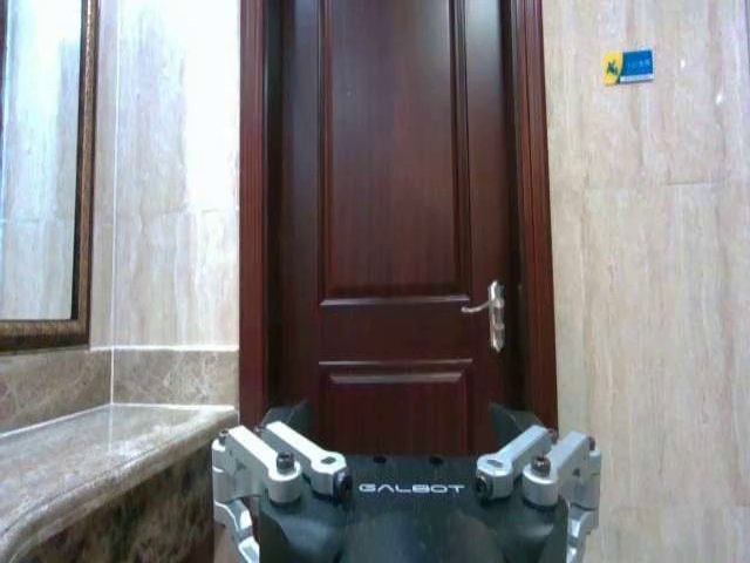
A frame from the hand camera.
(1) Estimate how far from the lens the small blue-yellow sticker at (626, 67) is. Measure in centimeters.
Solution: 99.4
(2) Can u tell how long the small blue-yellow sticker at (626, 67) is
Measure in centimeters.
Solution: 12.4
